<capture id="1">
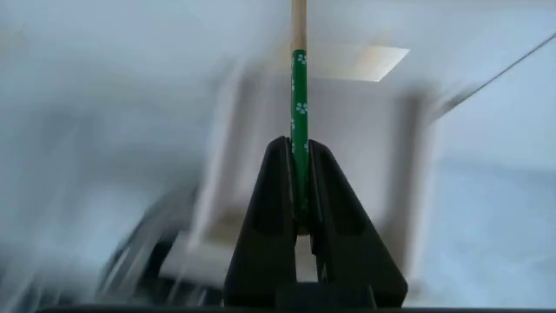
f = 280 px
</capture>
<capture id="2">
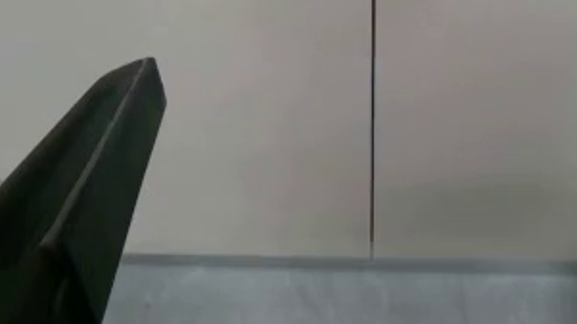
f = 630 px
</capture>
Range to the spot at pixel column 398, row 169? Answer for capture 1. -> Around 21.6 inches.
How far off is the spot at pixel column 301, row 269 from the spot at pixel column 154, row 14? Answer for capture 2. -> Around 17.0 inches.
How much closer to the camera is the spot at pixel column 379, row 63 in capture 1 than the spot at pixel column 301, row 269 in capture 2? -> 19.3 inches.
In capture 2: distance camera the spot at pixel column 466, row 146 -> Around 21.3 inches.
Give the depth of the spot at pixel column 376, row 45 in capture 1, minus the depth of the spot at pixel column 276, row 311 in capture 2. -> -19.8 inches.
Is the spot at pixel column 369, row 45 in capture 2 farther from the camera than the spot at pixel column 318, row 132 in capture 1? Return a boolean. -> False
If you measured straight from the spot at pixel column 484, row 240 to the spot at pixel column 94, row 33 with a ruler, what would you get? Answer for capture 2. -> Around 16.6 inches.
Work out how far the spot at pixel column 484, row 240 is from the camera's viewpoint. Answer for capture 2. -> Around 25.3 inches.
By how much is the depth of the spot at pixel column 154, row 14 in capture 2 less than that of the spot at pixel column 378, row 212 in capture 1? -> 3.2 inches.
